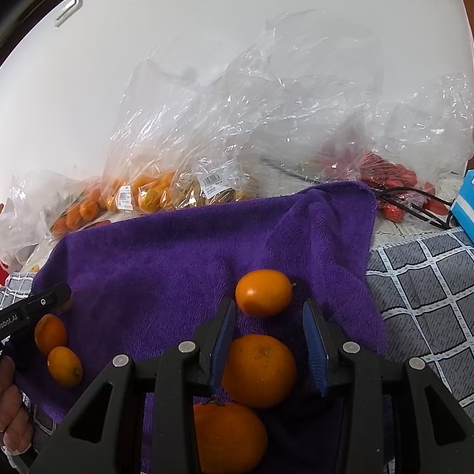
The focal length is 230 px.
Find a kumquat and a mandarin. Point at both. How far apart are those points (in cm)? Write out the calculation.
Kumquat: pixel (263, 292), depth ≈ 13.0 cm
Mandarin: pixel (259, 370), depth ≈ 9.1 cm
Difference in the image plane ≈ 3.0 cm
Depth difference = 13.0 - 9.1 = 3.9 cm
Total distance = √(difference in the image plane² + depth difference²) = √(3.0² + 3.9²) = 4.9 cm
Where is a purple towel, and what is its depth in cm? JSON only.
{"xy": [162, 255], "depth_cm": 20.7}
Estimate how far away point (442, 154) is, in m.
0.23
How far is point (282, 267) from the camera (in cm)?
16.3
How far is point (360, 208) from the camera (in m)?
0.19
